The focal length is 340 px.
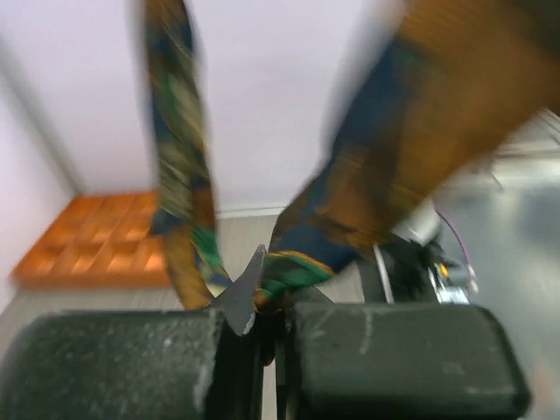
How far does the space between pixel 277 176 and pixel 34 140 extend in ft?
1.854

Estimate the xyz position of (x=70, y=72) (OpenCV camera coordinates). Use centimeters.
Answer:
(-44.1, -29.3, 71.3)

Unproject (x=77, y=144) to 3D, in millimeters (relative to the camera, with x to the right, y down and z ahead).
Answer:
(-491, -162, 821)

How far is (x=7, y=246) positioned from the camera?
2.275ft

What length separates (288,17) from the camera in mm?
632

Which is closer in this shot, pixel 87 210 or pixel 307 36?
pixel 307 36

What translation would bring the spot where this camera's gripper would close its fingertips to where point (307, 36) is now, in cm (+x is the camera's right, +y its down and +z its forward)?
(5.4, -35.2, 50.0)

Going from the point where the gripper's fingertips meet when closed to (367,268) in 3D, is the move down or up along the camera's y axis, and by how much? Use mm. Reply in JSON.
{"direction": "down", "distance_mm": 88}

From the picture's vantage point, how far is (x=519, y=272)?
602 millimetres

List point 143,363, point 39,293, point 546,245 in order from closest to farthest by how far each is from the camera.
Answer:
point 143,363 < point 546,245 < point 39,293

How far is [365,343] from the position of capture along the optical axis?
3.3cm

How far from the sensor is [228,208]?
88.2 cm

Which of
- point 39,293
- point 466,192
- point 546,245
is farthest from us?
point 466,192

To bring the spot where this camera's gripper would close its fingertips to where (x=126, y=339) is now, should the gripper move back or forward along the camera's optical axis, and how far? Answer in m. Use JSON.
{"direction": "back", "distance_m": 0.117}

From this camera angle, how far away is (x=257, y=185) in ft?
2.836

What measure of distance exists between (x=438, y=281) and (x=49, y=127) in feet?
2.933

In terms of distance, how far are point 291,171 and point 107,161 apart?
45.8 centimetres

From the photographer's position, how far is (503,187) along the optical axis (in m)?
0.790

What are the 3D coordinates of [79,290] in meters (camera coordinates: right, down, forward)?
(-0.409, 0.158, 0.690)

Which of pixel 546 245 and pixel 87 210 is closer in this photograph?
pixel 546 245

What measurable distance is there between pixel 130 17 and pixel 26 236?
0.511 metres

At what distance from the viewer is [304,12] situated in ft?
2.049

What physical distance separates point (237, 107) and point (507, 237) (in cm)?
61.0

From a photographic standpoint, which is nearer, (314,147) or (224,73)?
(224,73)

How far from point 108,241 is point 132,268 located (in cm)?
11.6

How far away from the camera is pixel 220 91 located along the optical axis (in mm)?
723

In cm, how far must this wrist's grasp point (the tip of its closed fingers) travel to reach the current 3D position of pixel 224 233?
63.7
